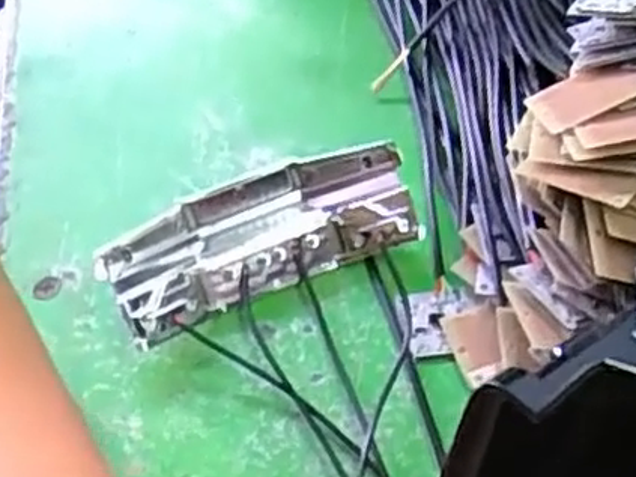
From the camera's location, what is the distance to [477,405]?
0.151m

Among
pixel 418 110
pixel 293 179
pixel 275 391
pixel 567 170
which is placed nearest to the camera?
pixel 567 170

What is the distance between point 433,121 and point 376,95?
2.6 cm

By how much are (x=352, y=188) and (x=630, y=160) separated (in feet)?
0.303

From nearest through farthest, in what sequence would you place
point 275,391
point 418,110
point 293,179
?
point 275,391 < point 293,179 < point 418,110

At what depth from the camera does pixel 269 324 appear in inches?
12.15

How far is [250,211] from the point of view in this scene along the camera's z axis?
1.068ft

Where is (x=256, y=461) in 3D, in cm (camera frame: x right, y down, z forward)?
(-1.8, 6.4, 28.2)

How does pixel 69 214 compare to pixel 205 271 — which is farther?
pixel 69 214

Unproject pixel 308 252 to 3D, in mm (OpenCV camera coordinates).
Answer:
(-3, 4, 316)

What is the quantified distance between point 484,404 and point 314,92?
245mm

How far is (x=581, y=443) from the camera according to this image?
18.0cm

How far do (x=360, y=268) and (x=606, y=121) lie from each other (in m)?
0.092

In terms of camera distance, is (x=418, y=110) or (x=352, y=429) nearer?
(x=352, y=429)

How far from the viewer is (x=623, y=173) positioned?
26.3cm

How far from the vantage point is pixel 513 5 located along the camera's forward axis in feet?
1.181

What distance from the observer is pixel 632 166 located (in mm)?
263

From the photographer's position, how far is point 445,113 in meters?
0.353

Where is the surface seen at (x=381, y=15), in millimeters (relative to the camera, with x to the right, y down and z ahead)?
(26, -91, 402)

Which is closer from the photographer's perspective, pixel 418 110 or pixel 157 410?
pixel 157 410

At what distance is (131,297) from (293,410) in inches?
2.41

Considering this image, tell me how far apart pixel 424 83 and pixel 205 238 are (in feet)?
0.342

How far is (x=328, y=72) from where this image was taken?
386 mm
